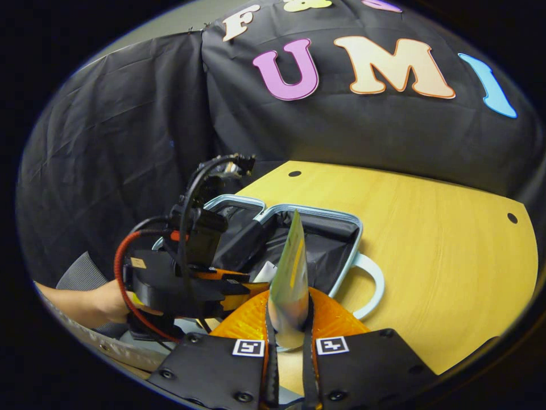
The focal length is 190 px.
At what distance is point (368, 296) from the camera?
0.864 feet

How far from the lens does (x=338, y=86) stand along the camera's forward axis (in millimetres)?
480

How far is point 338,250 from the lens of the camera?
1.187ft

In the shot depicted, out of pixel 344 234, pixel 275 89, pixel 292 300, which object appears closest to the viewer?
pixel 292 300

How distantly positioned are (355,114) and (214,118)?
0.794 m

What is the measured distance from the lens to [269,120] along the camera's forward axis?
2.458 ft

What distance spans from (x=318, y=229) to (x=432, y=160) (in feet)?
1.681

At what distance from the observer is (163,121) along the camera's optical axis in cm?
72.8

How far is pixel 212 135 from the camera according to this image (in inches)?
38.65

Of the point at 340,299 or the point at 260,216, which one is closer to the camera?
the point at 340,299

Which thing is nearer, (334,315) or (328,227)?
(334,315)

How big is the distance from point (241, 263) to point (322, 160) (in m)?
0.579

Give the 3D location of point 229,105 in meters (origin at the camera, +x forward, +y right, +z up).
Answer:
(0.817, -0.242, 0.597)

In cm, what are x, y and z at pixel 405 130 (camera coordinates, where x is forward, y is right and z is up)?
(44.5, 43.8, 29.2)

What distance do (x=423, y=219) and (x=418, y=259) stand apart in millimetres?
145

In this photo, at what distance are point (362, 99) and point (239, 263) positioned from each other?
669 mm

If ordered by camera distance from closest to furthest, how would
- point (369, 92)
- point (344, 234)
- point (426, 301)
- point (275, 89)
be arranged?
point (426, 301) < point (344, 234) < point (369, 92) < point (275, 89)

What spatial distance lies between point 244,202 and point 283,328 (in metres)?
0.470

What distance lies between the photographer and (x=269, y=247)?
1.398ft

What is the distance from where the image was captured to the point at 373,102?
1.479 feet

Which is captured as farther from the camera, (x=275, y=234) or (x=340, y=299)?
(x=275, y=234)

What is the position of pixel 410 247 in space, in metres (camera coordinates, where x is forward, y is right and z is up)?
(0.307, 0.301, -0.106)

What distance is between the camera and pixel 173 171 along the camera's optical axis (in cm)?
92.9
